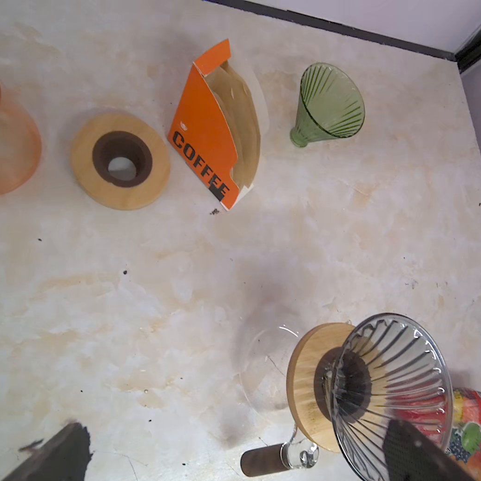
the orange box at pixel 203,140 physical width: 11.1 cm
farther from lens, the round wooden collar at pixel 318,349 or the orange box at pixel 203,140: the orange box
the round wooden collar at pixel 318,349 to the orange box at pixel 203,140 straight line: 23.0 cm
